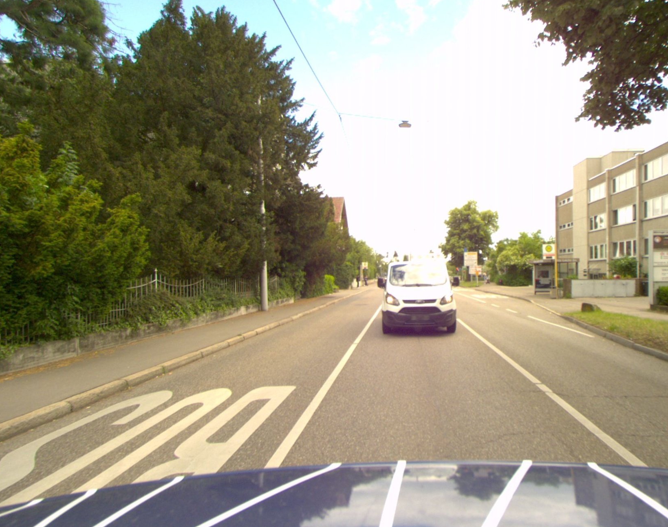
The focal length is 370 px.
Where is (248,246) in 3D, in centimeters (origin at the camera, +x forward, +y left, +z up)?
(1445, 294, 59)

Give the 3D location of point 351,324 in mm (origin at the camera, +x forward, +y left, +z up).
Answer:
(13116, -718, -2147)

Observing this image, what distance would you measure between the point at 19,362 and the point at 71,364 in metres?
0.92

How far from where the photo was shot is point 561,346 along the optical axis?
8132 mm

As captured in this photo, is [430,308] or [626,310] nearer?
[430,308]

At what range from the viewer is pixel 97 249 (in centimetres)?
767

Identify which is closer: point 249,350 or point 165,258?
point 249,350

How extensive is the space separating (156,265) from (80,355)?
10.9ft

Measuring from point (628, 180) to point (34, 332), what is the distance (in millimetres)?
41040

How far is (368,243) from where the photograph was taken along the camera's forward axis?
239 feet

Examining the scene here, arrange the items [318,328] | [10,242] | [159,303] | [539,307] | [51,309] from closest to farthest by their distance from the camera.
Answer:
[10,242]
[51,309]
[159,303]
[318,328]
[539,307]

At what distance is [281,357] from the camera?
27.2 ft

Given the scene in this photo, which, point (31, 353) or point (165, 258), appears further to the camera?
point (165, 258)

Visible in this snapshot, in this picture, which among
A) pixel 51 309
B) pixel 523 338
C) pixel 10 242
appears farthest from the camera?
pixel 523 338

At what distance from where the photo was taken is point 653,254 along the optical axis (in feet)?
40.7

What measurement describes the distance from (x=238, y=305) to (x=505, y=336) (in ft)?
31.7

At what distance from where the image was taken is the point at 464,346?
841cm

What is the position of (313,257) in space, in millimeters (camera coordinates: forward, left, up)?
(24140, 1038, 345)

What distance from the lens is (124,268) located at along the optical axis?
883 cm

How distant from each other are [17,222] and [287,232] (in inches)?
569

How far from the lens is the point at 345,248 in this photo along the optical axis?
25274mm

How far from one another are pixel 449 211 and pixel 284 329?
58835 millimetres

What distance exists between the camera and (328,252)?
2363 centimetres
